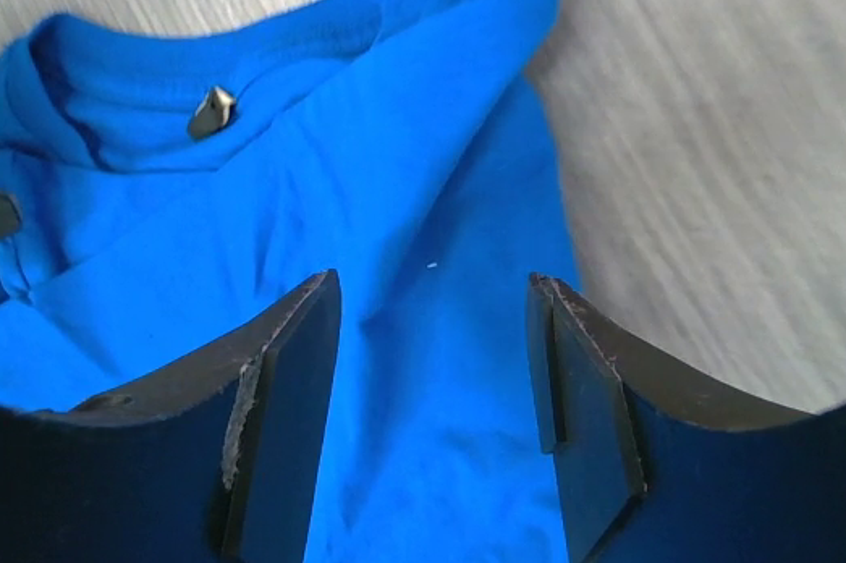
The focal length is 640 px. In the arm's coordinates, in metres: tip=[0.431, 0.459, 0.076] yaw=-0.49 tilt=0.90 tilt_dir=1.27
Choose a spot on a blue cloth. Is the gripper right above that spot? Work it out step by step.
Blue cloth: at (384, 156)
Going straight down, the gripper lands at: (466, 274)
Gap right in the picture ~ -0.023 m
Gap up in the picture ~ 0.034 m
Picture right, in the arm's axes = (cos(yaw), sin(yaw)) = (cos(-0.49), sin(-0.49)) = (0.882, -0.471)
Picture up, in the arm's axes = (-sin(yaw), cos(yaw)) = (0.471, 0.882)
Move = gap right * picture right + gap up * picture up = -0.023 * (0.882, -0.471) + 0.034 * (0.471, 0.882) = (-0.004, 0.041) m
Goal = tip + move = (0.431, 0.459) + (-0.004, 0.041) = (0.427, 0.500) m
Length of the move = sqrt((-0.004)**2 + 0.041**2) = 0.041 m
Lined up (within 0.02 m)? 0.041 >= 0.02, so no
